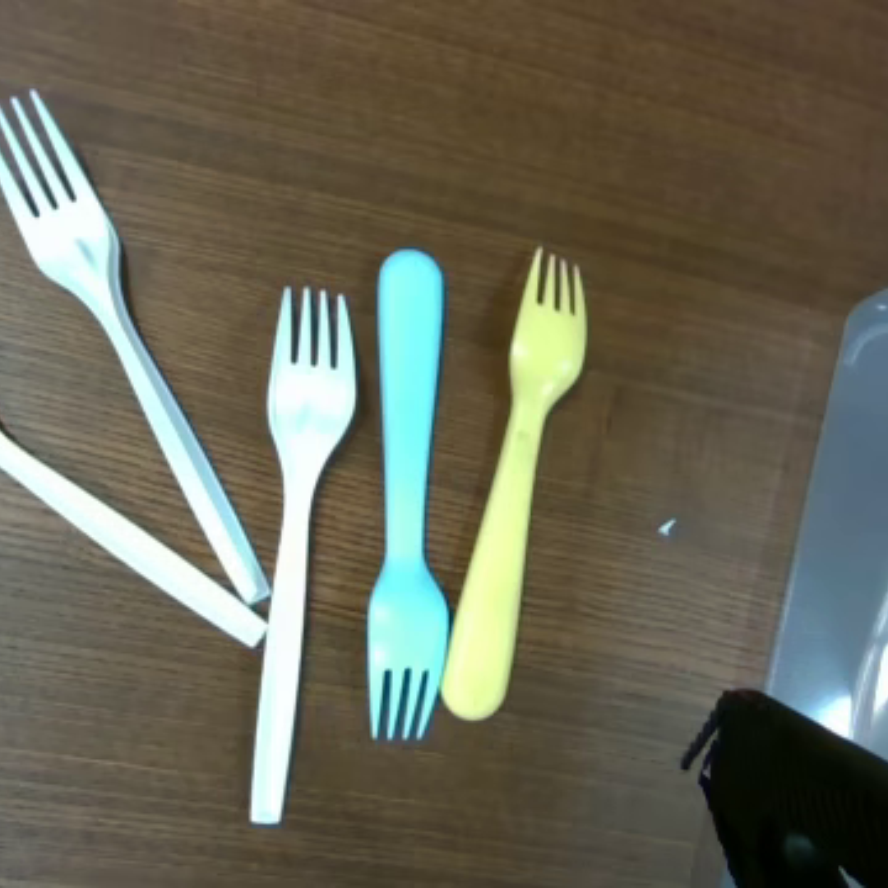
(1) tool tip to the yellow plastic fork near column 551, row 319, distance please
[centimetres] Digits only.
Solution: 20.2
